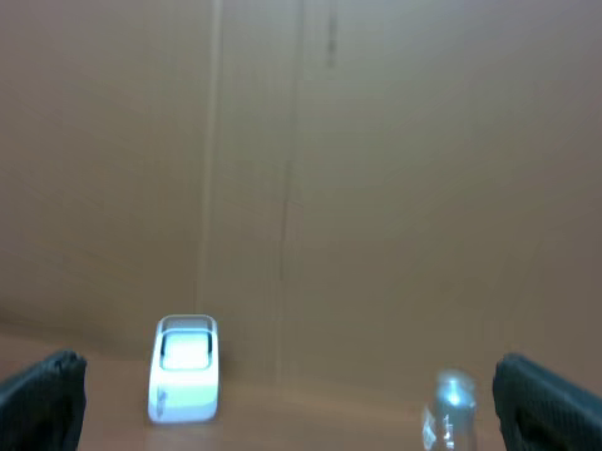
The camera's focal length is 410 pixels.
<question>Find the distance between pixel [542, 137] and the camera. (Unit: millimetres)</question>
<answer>Close to 550 mm.</answer>
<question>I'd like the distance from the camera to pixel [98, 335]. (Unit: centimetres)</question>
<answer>About 74.7 cm.</answer>
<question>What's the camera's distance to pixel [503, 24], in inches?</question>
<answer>21.8 in.</answer>
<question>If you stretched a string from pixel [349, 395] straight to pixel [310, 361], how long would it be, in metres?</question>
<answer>approx 0.079 m</answer>
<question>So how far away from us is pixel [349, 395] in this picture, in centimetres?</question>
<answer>63.7 cm or so.</answer>
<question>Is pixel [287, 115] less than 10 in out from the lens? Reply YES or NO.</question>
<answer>NO</answer>
